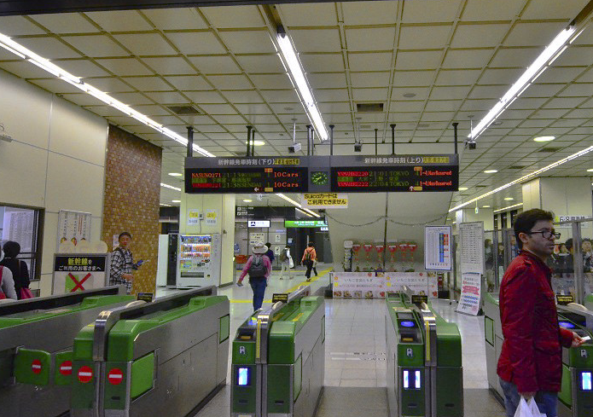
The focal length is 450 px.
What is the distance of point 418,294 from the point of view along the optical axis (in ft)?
13.6

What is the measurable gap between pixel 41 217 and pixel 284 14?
5.06 metres

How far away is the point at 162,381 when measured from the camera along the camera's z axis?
12.0ft

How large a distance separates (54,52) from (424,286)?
31.7 ft

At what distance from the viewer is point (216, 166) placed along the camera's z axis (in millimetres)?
7743

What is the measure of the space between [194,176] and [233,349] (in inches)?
203

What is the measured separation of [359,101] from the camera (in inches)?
284

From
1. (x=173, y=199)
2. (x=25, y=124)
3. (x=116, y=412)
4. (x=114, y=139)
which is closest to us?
(x=116, y=412)

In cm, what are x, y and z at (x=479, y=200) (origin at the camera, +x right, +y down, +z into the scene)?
(927, -39, 2181)

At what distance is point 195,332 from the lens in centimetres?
435

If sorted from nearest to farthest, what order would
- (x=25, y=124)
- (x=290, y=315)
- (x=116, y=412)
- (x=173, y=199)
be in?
(x=116, y=412), (x=290, y=315), (x=25, y=124), (x=173, y=199)

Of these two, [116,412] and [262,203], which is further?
[262,203]

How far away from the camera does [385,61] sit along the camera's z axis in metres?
5.64

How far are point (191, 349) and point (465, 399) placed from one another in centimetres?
273

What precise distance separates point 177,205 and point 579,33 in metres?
25.3

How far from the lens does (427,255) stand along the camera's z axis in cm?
1165

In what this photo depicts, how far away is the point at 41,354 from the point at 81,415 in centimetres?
58

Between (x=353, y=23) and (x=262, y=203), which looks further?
(x=262, y=203)

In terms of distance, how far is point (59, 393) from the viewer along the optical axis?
4.31 meters

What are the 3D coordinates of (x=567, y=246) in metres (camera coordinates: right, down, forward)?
(4.64, 0.66, 7.21)

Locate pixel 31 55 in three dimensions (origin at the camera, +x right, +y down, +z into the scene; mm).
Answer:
(-3294, -1923, 5981)

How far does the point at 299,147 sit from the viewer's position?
9164mm

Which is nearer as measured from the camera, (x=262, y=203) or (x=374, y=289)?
(x=374, y=289)
